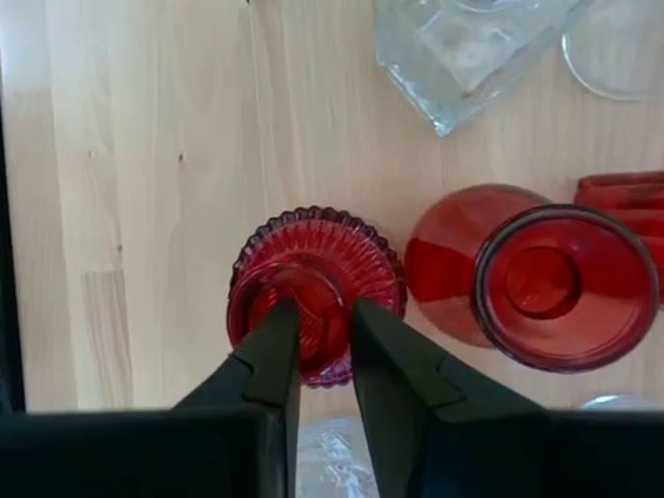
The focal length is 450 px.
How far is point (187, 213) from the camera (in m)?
0.293
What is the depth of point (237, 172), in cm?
28.0
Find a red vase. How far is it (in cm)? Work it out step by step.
Pixel: (531, 271)
Opposite edges: (507, 353), (556, 205)
Span in pixels = √((556 - 507)² + (353 - 205)²) = 156 px
Real span ≈ 3.9 cm
Depth = focal length · real span / span in pixels = 450 · 3.9 / 156 = 11.2 cm
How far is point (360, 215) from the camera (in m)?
0.234
